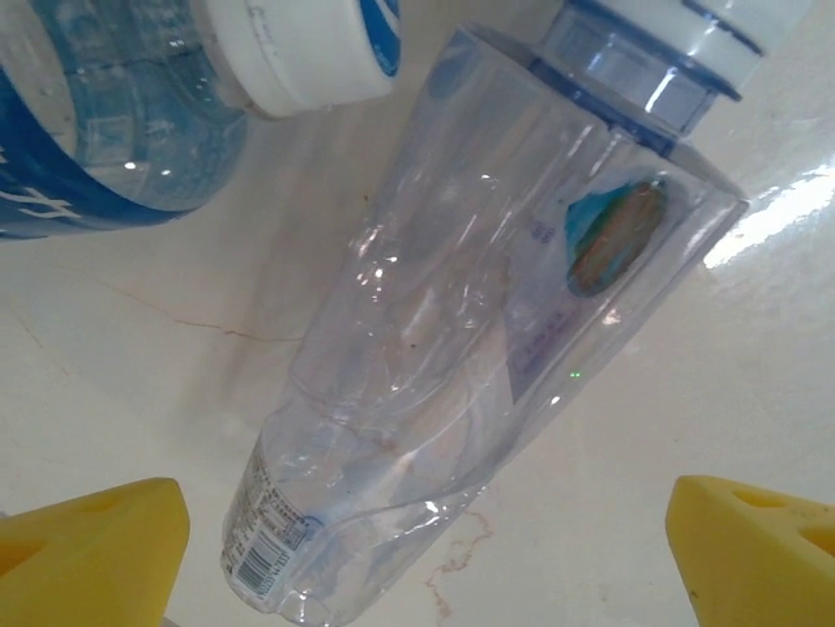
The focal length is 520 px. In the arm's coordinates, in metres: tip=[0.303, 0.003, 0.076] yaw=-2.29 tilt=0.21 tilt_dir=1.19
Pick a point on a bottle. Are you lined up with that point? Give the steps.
Bottle: at (128, 97)
Spot straight below the gripper: (466, 334)
Offset right in the picture: about -0.046 m
Offset up in the picture: about 0.068 m
Picture right, in the arm's axes = (cos(yaw), sin(yaw)) = (cos(-2.29), sin(-2.29)) = (-0.659, -0.752)
Picture up, in the arm's axes = (-sin(yaw), cos(yaw)) = (0.752, -0.659)
Move = offset right * picture right + offset up * picture up = -0.046 * (-0.659, -0.752) + 0.068 * (0.752, -0.659) = (0.081, -0.010) m
New position = tip + move = (0.303, 0.003) + (0.081, -0.010) = (0.384, -0.007) m
Length of the move = sqrt(0.081^2 + (-0.010)^2) = 0.082 m
Lined up (within 0.02 m)? 0.082 >= 0.02, so no
